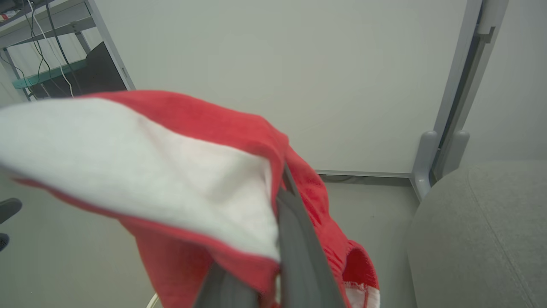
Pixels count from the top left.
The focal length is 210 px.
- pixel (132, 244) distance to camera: 71.6 centimeters
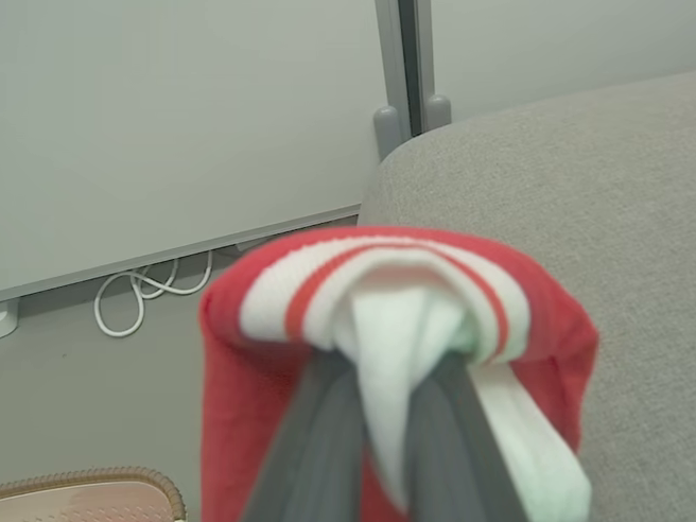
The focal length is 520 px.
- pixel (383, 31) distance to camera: 68.4 centimeters
